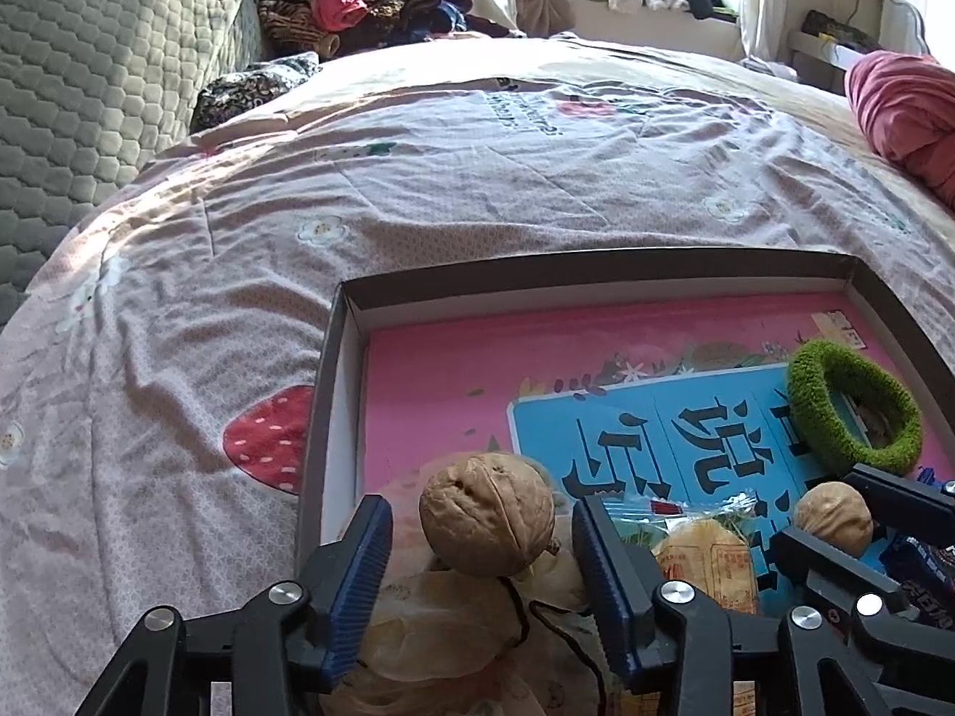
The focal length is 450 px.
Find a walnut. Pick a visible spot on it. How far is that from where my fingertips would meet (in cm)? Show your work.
Where the fingertips would meet: pixel (486, 507), depth ≈ 13.1 cm
Walnut: pixel (486, 510), depth ≈ 10.1 cm
Forward = object depth - fingertip depth = 10.1 - 13.1 = -3.0 cm
Right of the fingertips ≈ 0.0 cm
Down from the fingertips ≈ -0.7 cm
Distance = sqrt(forward^2 + right^2 + down^2) = sqrt((-3.0)^2 + 0.0^2 + (-0.7)^2) = 3.1 cm
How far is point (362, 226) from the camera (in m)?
0.260
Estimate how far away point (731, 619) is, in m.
0.070
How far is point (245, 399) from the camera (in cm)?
18.9
